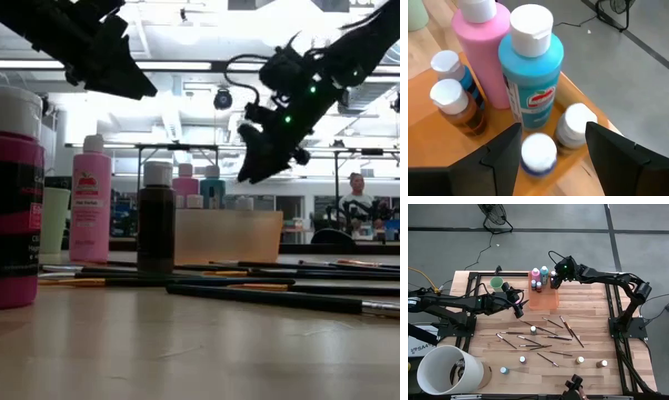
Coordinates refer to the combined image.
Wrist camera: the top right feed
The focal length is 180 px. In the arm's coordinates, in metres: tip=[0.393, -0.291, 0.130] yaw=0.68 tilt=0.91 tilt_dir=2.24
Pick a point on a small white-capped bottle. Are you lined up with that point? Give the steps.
Small white-capped bottle: at (538, 154)
Going straight down, the gripper lands at: (553, 142)
Gap right in the picture ≈ -0.012 m
Gap up in the picture ≈ -0.008 m
Picture right, in the arm's axes = (cos(yaw), sin(yaw)) = (cos(0.68), sin(0.68)) = (0.778, 0.629)
Picture up, in the arm's axes = (-sin(yaw), cos(yaw)) = (-0.629, 0.778)
Move = gap right × picture right + gap up × picture up = -0.012 × (0.778, 0.629) + (-0.008) × (-0.629, 0.778) = (-0.004, -0.014) m
Goal = tip + move = (0.393, -0.291) + (-0.004, -0.014) = (0.389, -0.305) m
Distance to move = √((-0.004)² + (-0.014)²) = 0.015 m
Lined up (within 0.02 m)? 0.015 < 0.02, so yes
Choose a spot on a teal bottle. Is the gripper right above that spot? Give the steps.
Teal bottle: at (532, 70)
Going straight down, the gripper lands at: (553, 142)
Gap right in the picture ≈ -0.016 m
Gap up in the picture ≈ 0.039 m
Picture right, in the arm's axes = (cos(yaw), sin(yaw)) = (cos(0.68), sin(0.68)) = (0.778, 0.629)
Picture up, in the arm's axes = (-sin(yaw), cos(yaw)) = (-0.629, 0.778)
Move = gap right × picture right + gap up × picture up = -0.016 × (0.778, 0.629) + 0.039 × (-0.629, 0.778) = (-0.037, 0.020) m
Goal = tip + move = (0.393, -0.291) + (-0.037, 0.020) = (0.356, -0.271) m
Distance to move = √((-0.037)² + 0.020²) = 0.042 m
Lined up (within 0.02 m)? 0.042 ≥ 0.02, so no
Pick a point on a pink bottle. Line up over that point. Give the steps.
Pink bottle: at (485, 49)
Going straight down, the gripper lands at: (553, 142)
Gap right in the picture ≈ -0.055 m
Gap up in the picture ≈ 0.067 m
Picture right, in the arm's axes = (cos(yaw), sin(yaw)) = (cos(0.68), sin(0.68)) = (0.778, 0.629)
Picture up, in the arm's axes = (-sin(yaw), cos(yaw)) = (-0.629, 0.778)
Move = gap right × picture right + gap up × picture up = -0.055 × (0.778, 0.629) + 0.067 × (-0.629, 0.778) = (-0.085, 0.018) m
Goal = tip + move = (0.393, -0.291) + (-0.085, 0.018) = (0.308, -0.273) m
Distance to move = √((-0.085)² + 0.018²) = 0.087 m
Already lined up (within 0.02 m)? 0.087 ≥ 0.02, so no
